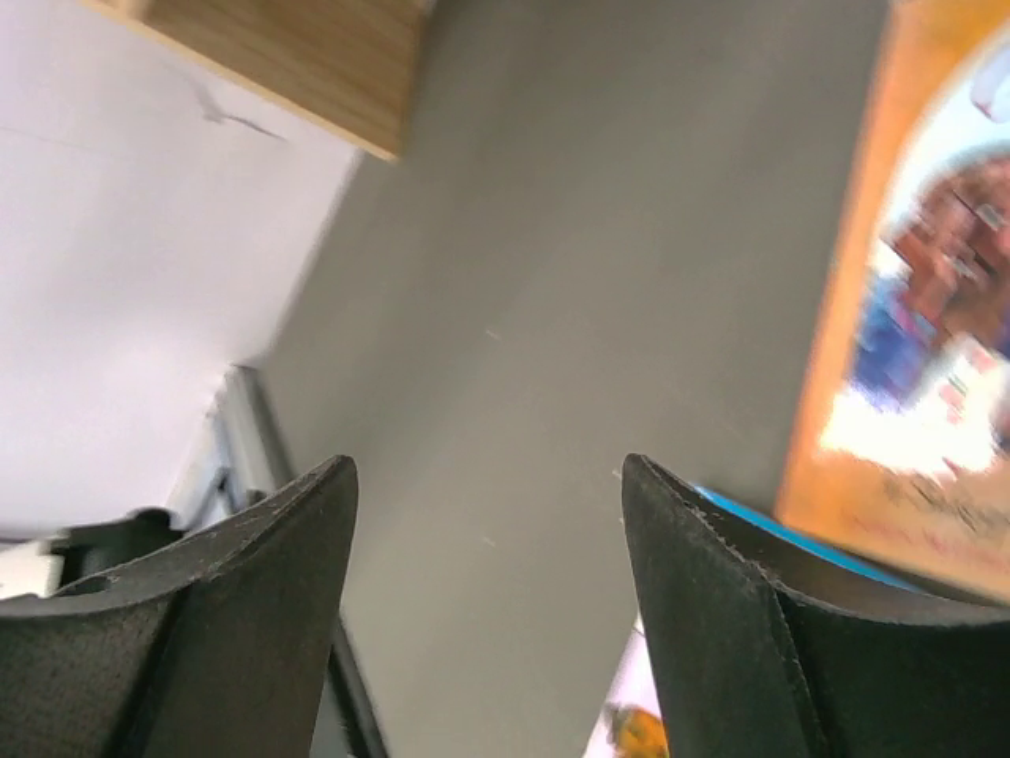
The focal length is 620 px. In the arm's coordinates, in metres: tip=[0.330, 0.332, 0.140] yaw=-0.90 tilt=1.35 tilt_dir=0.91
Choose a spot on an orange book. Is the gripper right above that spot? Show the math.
Orange book: pixel (931, 316)
Spot straight below the gripper: (737, 525)
Gap right in the picture: about 0.078 m
Gap up in the picture: about 0.054 m
Picture right, in the arm's axes = (cos(yaw), sin(yaw)) = (cos(-0.90), sin(-0.90)) = (0.622, -0.783)
Picture up, in the arm's axes = (-sin(yaw), cos(yaw)) = (0.783, 0.622)
Move = gap right * picture right + gap up * picture up = 0.078 * (0.622, -0.783) + 0.054 * (0.783, 0.622) = (0.091, -0.027) m
Target = tip + move = (0.330, 0.332) + (0.091, -0.027) = (0.421, 0.305) m
Length of the move = sqrt(0.091^2 + (-0.027)^2) = 0.095 m
Lined up (within 0.02 m)? 0.095 >= 0.02, so no
